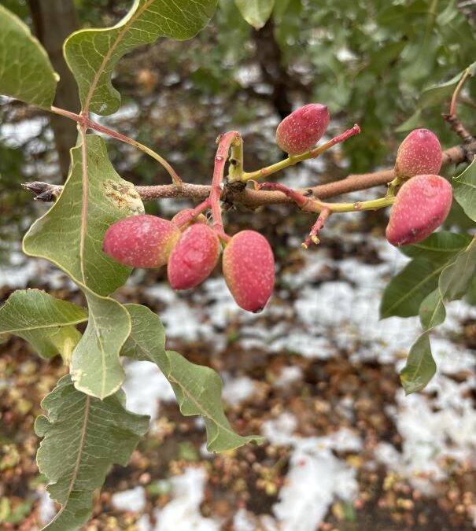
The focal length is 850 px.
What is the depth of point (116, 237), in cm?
22.4
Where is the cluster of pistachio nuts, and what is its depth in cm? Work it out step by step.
Position in the image: (252, 247)
Edges: (110, 256), (438, 171)
Span in the image = √((438 - 110)² + (256 - 171)²) = 339 px
Actual span ≈ 8.9 cm
Distance = focal length · actual span / span in the image = 850 · 8.9 / 339 = 22.3 cm
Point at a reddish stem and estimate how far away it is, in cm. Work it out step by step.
Position in the image: (219, 176)
Edges: (216, 233), (228, 131)
Span in the image = √((228 - 216)² + (233 - 131)²) = 103 px
Actual span ≈ 2.9 cm
Distance = focal length · actual span / span in the image = 850 · 2.9 / 103 = 23.9 cm
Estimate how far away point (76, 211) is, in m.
0.235
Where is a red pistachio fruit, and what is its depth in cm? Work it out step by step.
Position in the image: (249, 270)
Edges: (245, 230), (253, 311)
Span in the image = √((253 - 245)² + (311 - 230)²) = 81 px
Actual span ≈ 2.1 cm
Distance = focal length · actual span / span in the image = 850 · 2.1 / 81 = 22.0 cm
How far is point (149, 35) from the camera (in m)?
0.242
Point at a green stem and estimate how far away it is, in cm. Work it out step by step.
Position in the image: (298, 158)
Edges: (230, 180), (359, 130)
Span in the image = √((359 - 230)² + (180 - 130)²) = 138 px
Actual span ≈ 4.1 cm
Distance = focal length · actual span / span in the image = 850 · 4.1 / 138 = 25.3 cm
